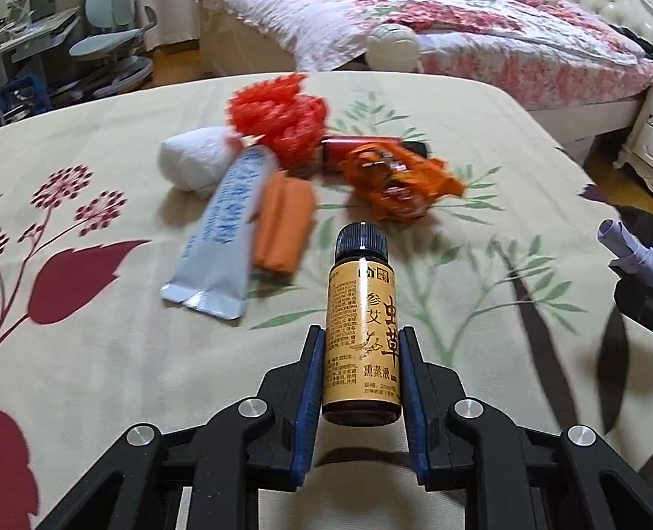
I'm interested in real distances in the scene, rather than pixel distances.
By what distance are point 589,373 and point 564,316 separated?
35 mm

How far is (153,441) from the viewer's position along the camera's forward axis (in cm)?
6.6

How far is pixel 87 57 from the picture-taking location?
5.066 ft

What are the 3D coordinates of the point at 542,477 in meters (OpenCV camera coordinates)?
(0.044, 0.046, 0.060)

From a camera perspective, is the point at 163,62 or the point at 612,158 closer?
the point at 612,158

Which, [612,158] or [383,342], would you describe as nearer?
[383,342]

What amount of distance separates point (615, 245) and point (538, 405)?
79mm

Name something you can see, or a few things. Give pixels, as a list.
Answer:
- small amber glass bottle (362, 341)

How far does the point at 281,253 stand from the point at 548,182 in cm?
21.8

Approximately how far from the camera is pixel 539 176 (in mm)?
255

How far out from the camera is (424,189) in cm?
18.4

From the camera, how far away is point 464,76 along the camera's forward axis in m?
0.674

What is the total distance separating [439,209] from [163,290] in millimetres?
163

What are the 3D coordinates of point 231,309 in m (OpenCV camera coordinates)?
(-0.043, 0.020, 0.164)

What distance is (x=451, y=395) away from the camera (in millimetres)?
82

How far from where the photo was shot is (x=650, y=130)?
1.198 m

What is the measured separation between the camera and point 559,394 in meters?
0.140

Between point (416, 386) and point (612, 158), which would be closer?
point (416, 386)
